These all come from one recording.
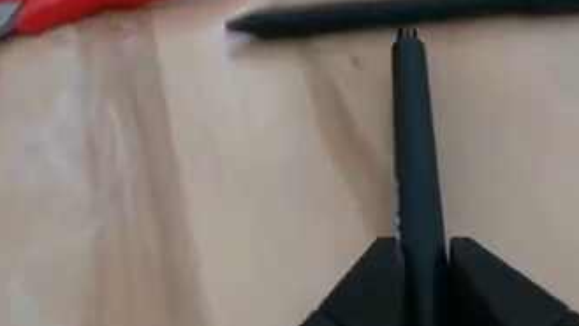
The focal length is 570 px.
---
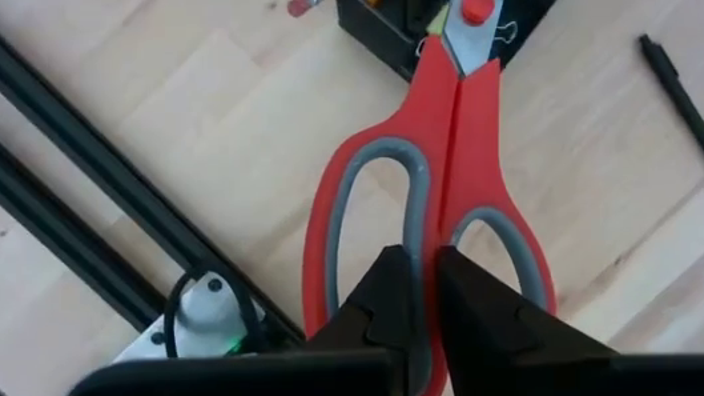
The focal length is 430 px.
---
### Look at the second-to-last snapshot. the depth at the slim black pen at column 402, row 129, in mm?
132

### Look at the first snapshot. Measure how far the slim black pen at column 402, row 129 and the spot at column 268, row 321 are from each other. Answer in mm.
55

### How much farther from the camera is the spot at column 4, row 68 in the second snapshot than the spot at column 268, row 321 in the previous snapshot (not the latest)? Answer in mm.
181

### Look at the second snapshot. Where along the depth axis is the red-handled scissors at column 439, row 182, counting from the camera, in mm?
106

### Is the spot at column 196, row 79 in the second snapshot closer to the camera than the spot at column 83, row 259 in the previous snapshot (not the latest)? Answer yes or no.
No.

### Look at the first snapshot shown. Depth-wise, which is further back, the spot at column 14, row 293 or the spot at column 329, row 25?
spot at column 329, row 25

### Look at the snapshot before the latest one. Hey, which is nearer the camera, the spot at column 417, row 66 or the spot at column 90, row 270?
spot at column 90, row 270

